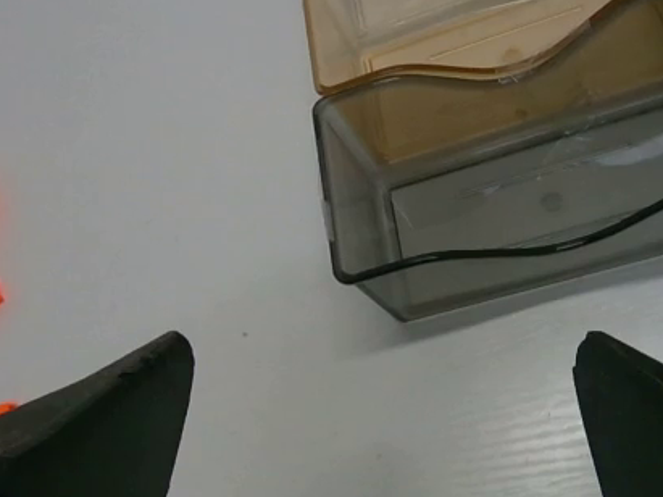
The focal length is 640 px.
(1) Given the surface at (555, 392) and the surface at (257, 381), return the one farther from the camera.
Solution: The surface at (257, 381).
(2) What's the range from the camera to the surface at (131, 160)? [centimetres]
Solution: Approximately 36 cm.
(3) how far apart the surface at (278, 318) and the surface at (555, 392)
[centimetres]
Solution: Approximately 12 cm.
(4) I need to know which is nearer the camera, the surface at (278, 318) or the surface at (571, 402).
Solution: The surface at (571, 402).
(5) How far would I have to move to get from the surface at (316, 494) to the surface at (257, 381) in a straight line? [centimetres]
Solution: Approximately 6 cm.
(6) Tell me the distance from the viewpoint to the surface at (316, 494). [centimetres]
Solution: Approximately 25 cm.
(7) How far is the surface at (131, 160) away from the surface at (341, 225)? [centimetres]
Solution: Approximately 18 cm.
